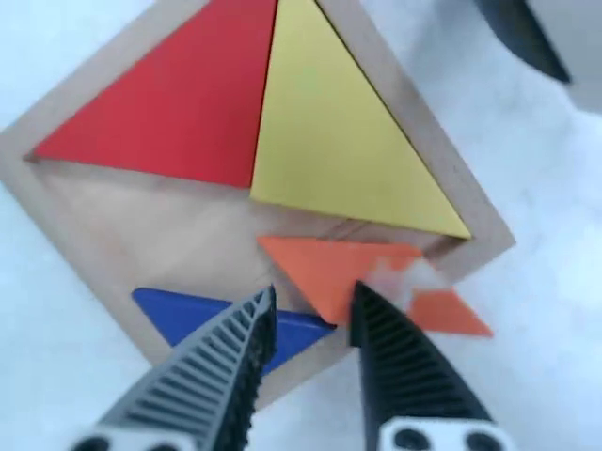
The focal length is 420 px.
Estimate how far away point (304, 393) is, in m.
0.151
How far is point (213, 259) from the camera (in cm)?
14.5
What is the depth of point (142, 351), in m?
0.150
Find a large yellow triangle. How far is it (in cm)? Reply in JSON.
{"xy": [335, 155], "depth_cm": 13.3}
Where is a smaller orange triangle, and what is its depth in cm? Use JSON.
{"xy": [437, 310], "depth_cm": 13.7}
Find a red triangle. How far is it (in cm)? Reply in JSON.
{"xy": [179, 116], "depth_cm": 13.3}
